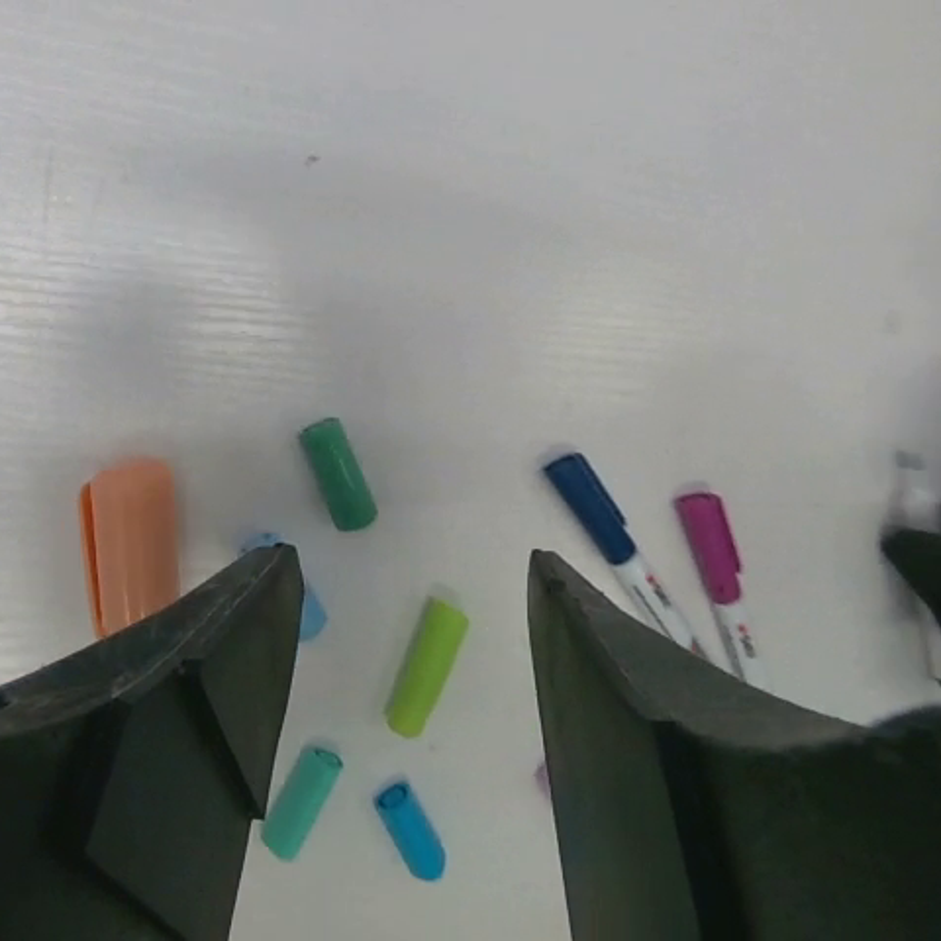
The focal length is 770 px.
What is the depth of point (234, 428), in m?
0.204
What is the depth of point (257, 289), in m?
0.200
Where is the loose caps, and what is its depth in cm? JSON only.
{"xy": [338, 475], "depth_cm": 20.9}
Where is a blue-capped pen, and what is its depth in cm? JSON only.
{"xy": [591, 508], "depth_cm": 23.7}
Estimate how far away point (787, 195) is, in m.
0.255
